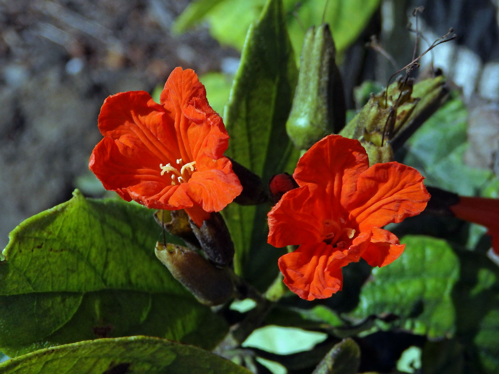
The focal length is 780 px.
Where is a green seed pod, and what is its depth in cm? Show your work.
Location: (317, 91)
Opposite edges: (307, 148), (322, 23)
Size in pixels = sqrt((322 - 307)^2 + (148 - 23)^2) = 126 px
True size ≈ 3.0 cm
Depth = focal length * true size / size in pixels = 780 * 3.0 / 126 = 18.6 cm
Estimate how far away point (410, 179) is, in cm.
15.8
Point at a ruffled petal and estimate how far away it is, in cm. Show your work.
Location: (193, 116)
Opposite edges: (174, 70), (212, 158)
Size in pixels = sqrt((212 - 174)^2 + (158 - 70)^2) = 96 px
True size ≈ 2.0 cm
Depth = focal length * true size / size in pixels = 780 * 2.0 / 96 = 16.2 cm
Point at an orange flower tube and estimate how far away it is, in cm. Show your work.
Location: (341, 214)
Opposite edges: (284, 282), (387, 163)
Size in pixels = sqrt((387 - 284)^2 + (282 - 163)^2) = 157 px
True size ≈ 3.3 cm
Depth = focal length * true size / size in pixels = 780 * 3.3 / 157 = 16.4 cm
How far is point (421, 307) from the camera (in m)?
0.216
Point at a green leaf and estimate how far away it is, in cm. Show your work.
Location: (414, 288)
Opposite edges: (359, 318), (453, 252)
Size in pixels = sqrt((453 - 359)^2 + (318 - 252)^2) = 115 px
True size ≈ 3.2 cm
Depth = focal length * true size / size in pixels = 780 * 3.2 / 115 = 21.7 cm
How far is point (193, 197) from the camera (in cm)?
16.0
